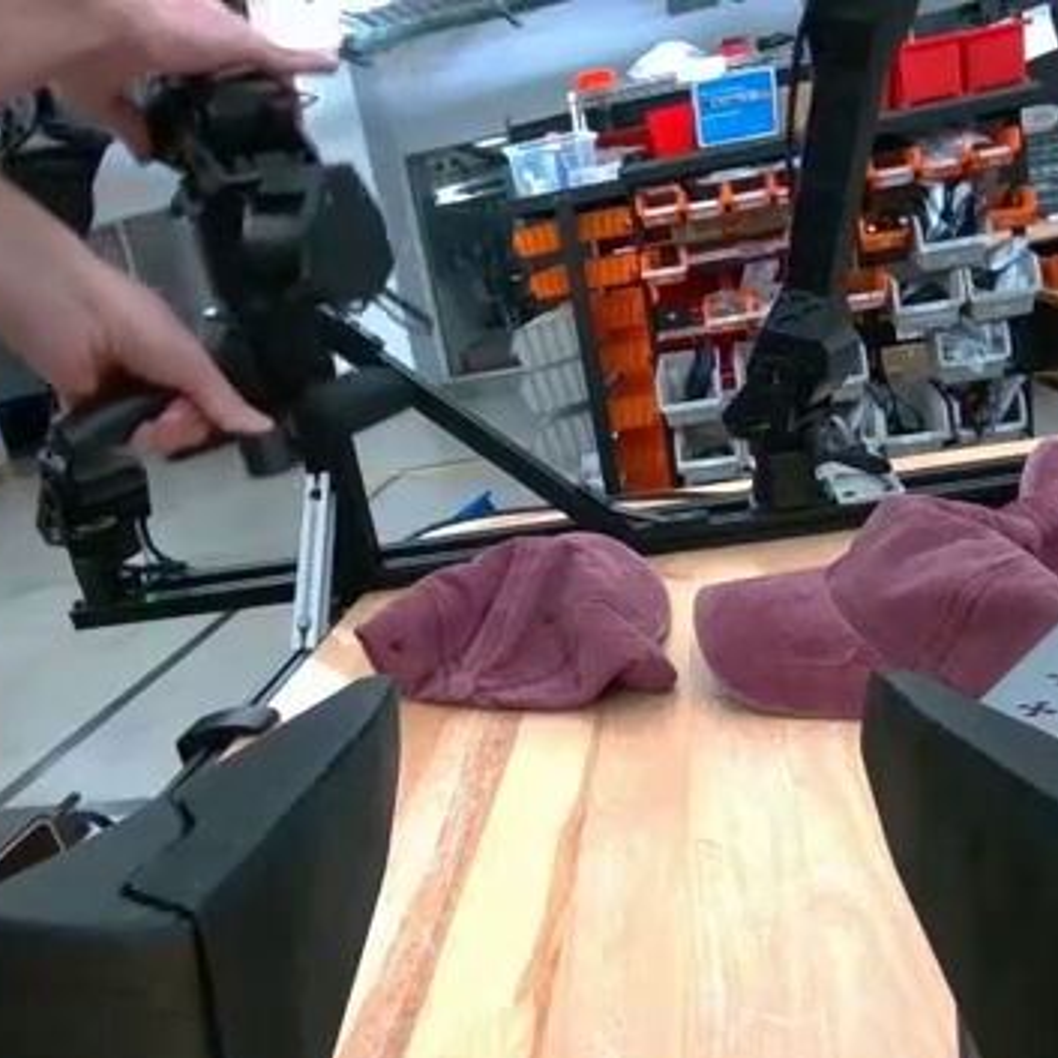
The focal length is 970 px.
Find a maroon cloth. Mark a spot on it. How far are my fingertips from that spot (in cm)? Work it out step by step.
Where the fingertips would meet: at (631, 714), depth ~ 10.9 cm
Maroon cloth: at (526, 627), depth ~ 60.1 cm
Ahead = object depth - fingertip depth = 60.1 - 10.9 = 49.2 cm
Right of the fingertips ~ -1.7 cm
Down from the fingertips ~ 3.0 cm
Total distance = sqrt(ahead**2 + right**2 + down**2) = sqrt(49.2**2 + (-1.7)**2 + 3.0**2) = 49.3 cm
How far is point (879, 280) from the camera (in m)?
2.335
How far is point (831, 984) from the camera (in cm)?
32.7
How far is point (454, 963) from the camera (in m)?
0.372
